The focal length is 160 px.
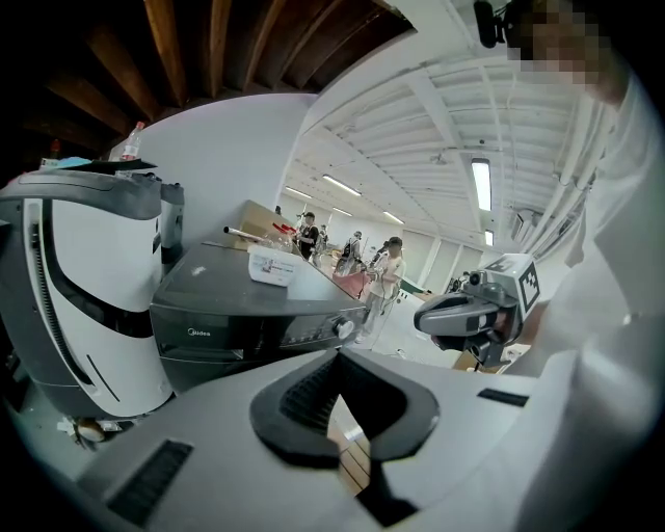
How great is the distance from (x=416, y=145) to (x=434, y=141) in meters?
0.29

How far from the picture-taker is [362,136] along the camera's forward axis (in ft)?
6.20

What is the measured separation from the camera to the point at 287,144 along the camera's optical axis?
134.5cm

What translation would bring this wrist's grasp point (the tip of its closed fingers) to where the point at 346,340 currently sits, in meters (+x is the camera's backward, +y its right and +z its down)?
(-0.415, 0.030, 0.192)

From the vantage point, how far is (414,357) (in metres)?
2.11

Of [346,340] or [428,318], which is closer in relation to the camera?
[428,318]

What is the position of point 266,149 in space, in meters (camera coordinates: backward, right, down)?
(-1.244, -0.680, -1.199)

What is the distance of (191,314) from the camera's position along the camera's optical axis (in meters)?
0.23

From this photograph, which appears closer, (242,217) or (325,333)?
(325,333)

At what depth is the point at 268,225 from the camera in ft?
4.84

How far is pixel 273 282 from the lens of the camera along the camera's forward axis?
46.3 cm

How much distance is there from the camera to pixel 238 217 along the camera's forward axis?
136.8cm

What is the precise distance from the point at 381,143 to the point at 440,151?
0.95m

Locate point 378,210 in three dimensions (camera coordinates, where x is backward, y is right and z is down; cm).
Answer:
(-490.9, 142.0, -200.1)

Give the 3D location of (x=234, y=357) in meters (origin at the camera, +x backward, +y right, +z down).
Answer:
(-0.297, -0.233, 0.200)

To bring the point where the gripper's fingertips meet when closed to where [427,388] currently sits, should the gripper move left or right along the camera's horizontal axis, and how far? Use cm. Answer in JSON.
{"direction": "right", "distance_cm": 2.7}

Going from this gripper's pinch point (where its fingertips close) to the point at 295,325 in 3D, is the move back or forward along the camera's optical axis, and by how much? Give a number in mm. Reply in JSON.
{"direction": "forward", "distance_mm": 259}

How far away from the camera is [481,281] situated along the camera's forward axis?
0.18 m

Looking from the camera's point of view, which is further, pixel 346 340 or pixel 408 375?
pixel 346 340

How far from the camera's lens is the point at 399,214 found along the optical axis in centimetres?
489.4

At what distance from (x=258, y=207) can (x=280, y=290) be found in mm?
1331

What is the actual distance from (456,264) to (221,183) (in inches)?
224.81

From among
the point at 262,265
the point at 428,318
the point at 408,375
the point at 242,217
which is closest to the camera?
the point at 408,375

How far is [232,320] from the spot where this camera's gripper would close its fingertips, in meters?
0.28

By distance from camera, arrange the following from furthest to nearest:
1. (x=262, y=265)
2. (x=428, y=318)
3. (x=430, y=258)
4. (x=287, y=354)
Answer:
(x=430, y=258)
(x=262, y=265)
(x=287, y=354)
(x=428, y=318)

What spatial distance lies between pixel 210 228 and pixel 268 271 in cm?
131.1

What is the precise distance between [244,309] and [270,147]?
168.5 centimetres
